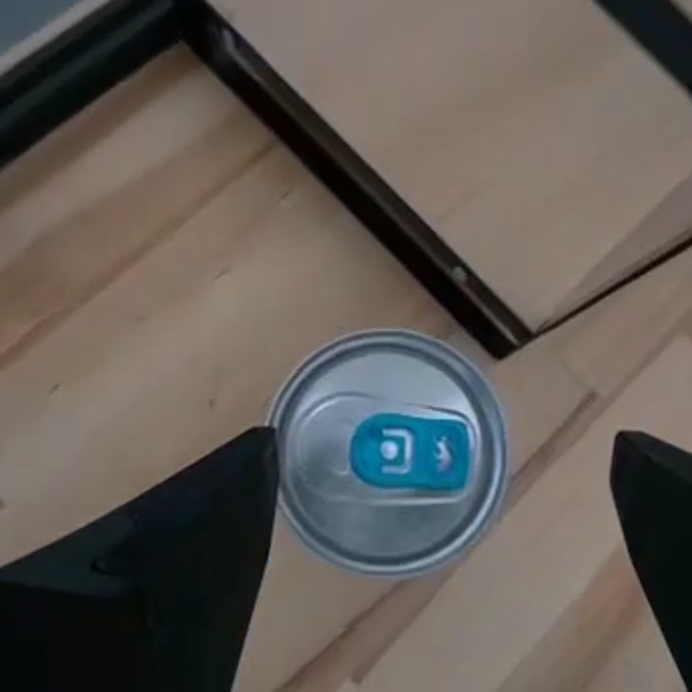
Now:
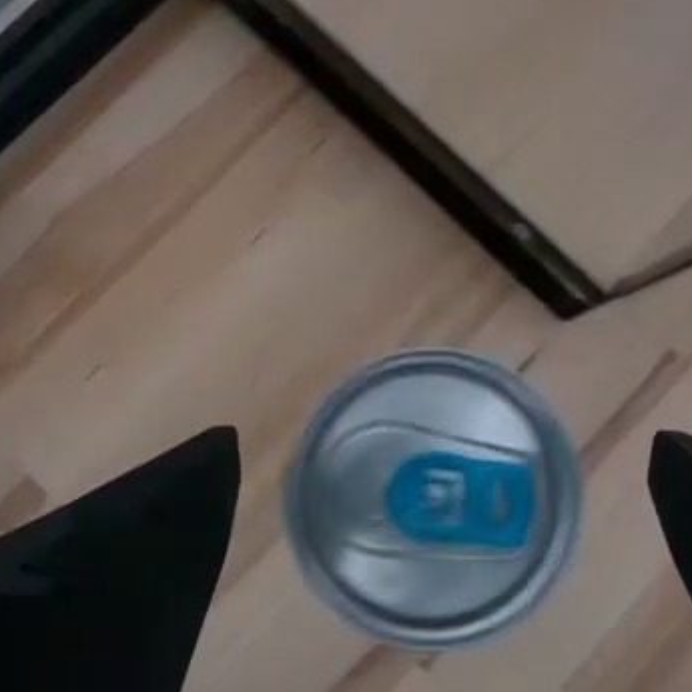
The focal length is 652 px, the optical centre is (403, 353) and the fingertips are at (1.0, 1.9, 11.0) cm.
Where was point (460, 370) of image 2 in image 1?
[408, 349]
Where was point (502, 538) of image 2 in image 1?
[447, 483]
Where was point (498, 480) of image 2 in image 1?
[441, 434]
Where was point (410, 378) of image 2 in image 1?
[366, 356]
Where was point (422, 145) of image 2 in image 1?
[379, 198]
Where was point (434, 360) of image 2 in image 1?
[386, 340]
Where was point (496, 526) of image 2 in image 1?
[441, 473]
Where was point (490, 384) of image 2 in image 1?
[434, 360]
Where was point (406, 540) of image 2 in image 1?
[366, 490]
